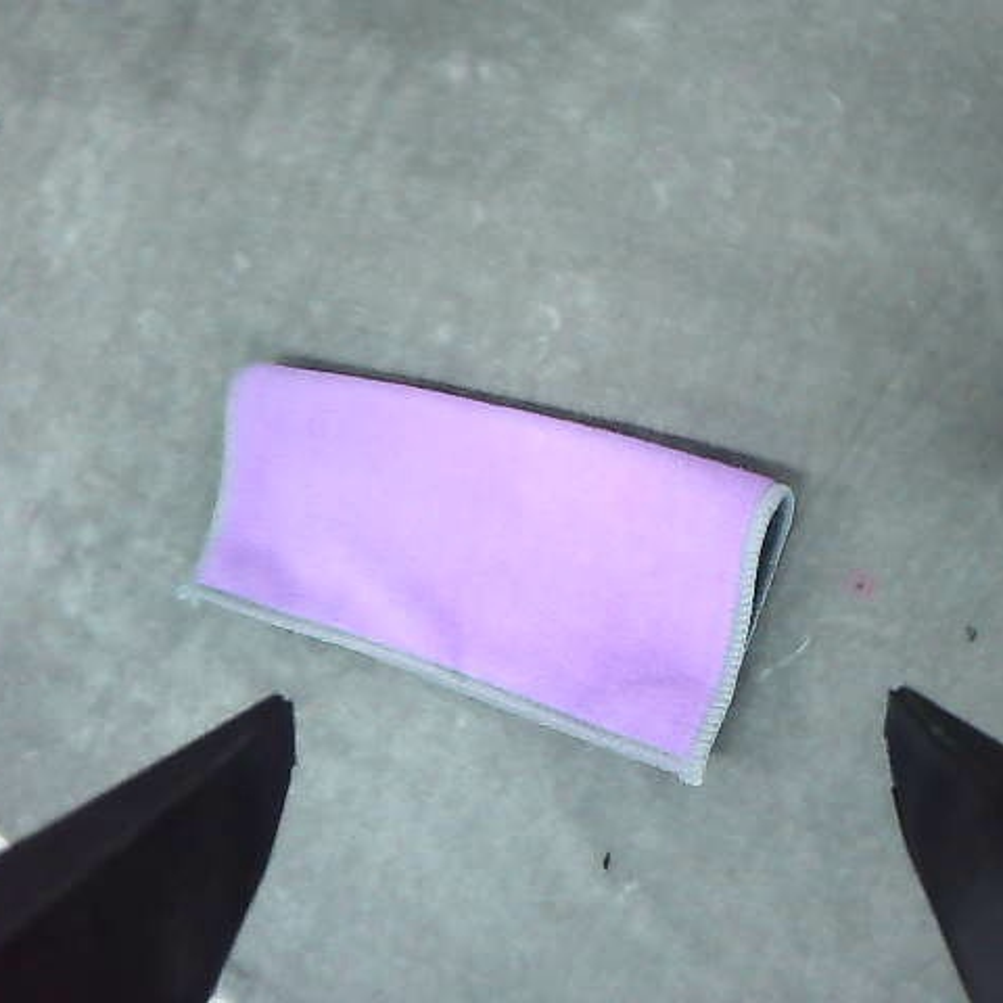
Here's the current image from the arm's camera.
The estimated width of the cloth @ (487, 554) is 4.5 in.
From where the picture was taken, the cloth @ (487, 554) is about 14.7 in away.
